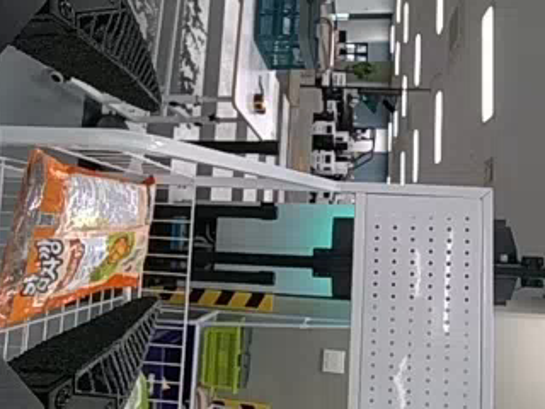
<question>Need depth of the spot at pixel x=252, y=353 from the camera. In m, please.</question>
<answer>~2.235 metres</answer>
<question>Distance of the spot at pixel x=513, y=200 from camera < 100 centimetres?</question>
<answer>no</answer>
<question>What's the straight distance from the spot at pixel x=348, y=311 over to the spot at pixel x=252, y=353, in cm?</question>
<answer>~63.0 centimetres</answer>
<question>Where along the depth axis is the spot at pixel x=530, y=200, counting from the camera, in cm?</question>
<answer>~276.3 centimetres</answer>
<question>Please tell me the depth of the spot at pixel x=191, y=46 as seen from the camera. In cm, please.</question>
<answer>~288.4 centimetres</answer>
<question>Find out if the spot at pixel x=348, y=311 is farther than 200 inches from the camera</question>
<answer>no</answer>
